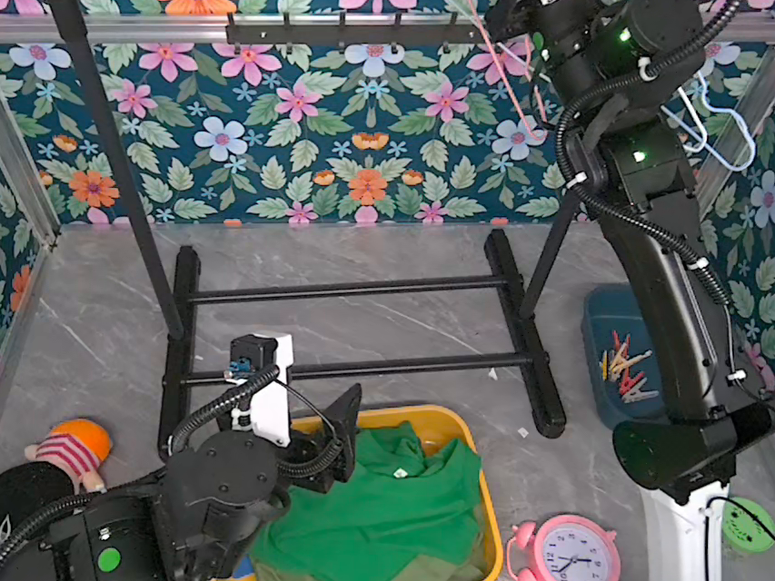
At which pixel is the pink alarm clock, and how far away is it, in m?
(551, 561), 0.831 m
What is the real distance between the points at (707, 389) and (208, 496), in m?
0.39
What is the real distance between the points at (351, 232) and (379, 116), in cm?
23.6
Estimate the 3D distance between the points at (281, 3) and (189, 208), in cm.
43.7
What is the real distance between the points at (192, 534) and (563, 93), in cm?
45.9
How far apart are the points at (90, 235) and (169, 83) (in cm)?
36.1
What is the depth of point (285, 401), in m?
0.54
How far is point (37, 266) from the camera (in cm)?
123.5
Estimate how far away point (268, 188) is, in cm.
120.0
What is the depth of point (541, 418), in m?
0.96
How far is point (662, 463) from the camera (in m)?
0.56
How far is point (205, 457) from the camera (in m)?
0.45
